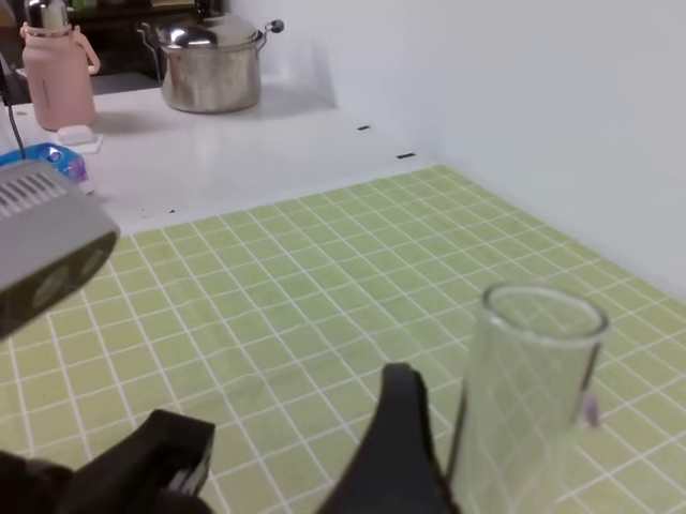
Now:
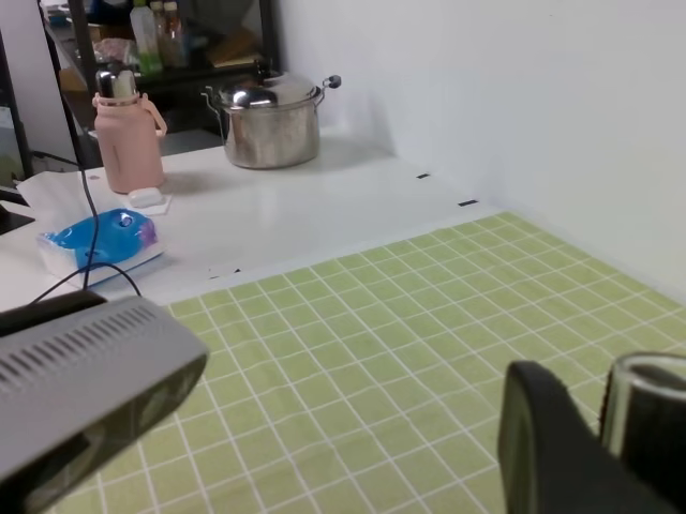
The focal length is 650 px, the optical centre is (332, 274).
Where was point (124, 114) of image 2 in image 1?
[55, 46]
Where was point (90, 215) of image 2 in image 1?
[16, 148]
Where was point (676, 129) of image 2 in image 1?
[605, 84]
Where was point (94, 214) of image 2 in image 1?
[21, 147]
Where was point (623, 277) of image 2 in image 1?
[548, 229]
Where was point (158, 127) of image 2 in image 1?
[90, 63]
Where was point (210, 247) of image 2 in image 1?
[144, 188]
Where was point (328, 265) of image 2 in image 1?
[265, 208]
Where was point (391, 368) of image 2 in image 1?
[324, 307]
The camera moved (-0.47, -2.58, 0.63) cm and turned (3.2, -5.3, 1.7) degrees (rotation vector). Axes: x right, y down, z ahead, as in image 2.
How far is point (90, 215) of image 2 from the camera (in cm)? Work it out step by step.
In image 1: (16, 148)
Lens distortion: small
Without the rotation = (16, 148) rotated by (-3.2, 5.3, -1.7) degrees = (87, 198)
Disparity in y = 198 - 215 = -17 px
Pixels from centre = 198 - 274 = -76 px
Depth = (focal length * move down - pixels from centre * move ahead) / disparity = (650 * (-2.58) - (-76) * 0.63) / (-17) = (-1677 - (-47.88)) / (-17) = -1629.12 / (-17) = 95.8 cm
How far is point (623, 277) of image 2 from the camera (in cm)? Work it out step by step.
In image 1: (548, 229)
Lens distortion: small
Without the rotation = (548, 229) rotated by (-3.2, 5.3, -1.7) degrees = (615, 257)
Disparity in y = 257 - 277 = -20 px
Pixels from centre = 257 - 274 = -17 px
Depth = (focal length * move down - pixels from centre * move ahead) / disparity = (650 * (-2.58) - (-17) * 0.63) / (-20) = (-1677 - (-10.71)) / (-20) = -1666.29 / (-20) = 83.3 cm
